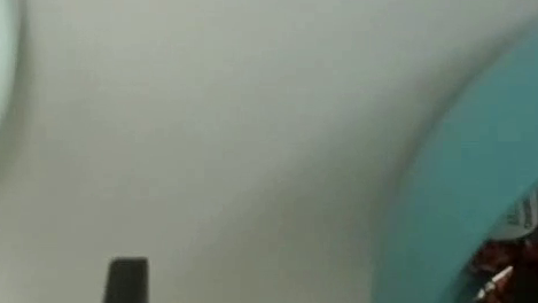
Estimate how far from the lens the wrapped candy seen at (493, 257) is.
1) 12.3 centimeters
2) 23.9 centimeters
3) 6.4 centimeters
2) 23.9 centimeters

